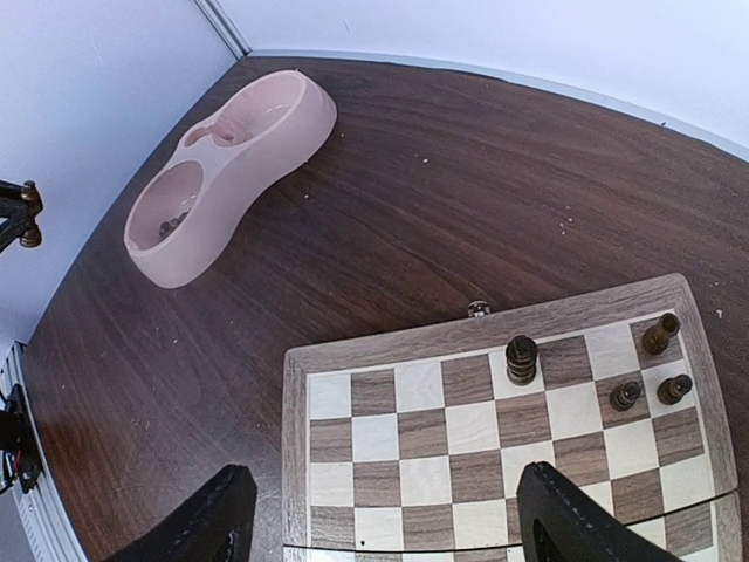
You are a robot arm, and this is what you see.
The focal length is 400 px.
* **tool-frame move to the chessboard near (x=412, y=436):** Right: 0.7 inches, then down: 3.7 inches, then forward: 4.3 inches.
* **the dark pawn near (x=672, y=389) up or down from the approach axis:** Down.
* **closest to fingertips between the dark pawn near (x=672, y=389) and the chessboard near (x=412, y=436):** The chessboard.
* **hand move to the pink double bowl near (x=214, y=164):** Left: 7.1 inches, then up: 1.7 inches, then forward: 13.4 inches.
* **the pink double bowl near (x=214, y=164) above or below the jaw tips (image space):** Above.
